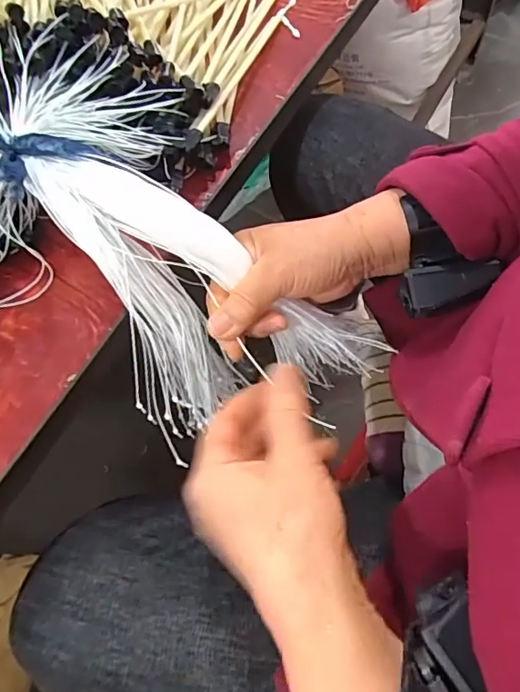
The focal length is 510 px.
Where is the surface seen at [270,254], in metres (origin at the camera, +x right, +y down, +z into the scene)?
(0.008, -0.062, 0.327)

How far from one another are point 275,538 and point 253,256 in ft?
0.567

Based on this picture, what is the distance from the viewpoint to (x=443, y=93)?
106.5 cm

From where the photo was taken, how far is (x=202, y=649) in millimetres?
331

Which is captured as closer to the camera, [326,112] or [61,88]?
[61,88]

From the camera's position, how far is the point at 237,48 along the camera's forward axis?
0.404 metres

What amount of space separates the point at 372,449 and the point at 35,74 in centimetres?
39.9

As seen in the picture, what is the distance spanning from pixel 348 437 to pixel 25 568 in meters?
0.544

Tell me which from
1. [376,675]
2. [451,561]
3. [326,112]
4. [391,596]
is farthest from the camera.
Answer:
[326,112]

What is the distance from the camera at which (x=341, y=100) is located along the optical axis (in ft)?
1.414

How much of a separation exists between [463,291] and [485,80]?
3.780 feet

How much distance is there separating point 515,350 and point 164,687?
276 millimetres

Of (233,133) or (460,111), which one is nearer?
(233,133)

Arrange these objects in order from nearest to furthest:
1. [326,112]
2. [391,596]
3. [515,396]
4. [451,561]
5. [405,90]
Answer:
[515,396]
[451,561]
[391,596]
[326,112]
[405,90]

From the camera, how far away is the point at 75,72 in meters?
0.333

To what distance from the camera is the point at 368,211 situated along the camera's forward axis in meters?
0.332

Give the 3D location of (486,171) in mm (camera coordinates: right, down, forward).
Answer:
(150, -116, 307)

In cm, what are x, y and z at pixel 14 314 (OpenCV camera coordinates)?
(-16.6, -2.6, 36.6)

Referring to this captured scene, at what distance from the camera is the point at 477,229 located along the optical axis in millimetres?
314

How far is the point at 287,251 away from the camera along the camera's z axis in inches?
12.70

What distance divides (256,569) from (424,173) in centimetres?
25.3

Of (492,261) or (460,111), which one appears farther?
(460,111)

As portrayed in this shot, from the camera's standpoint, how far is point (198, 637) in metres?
0.333
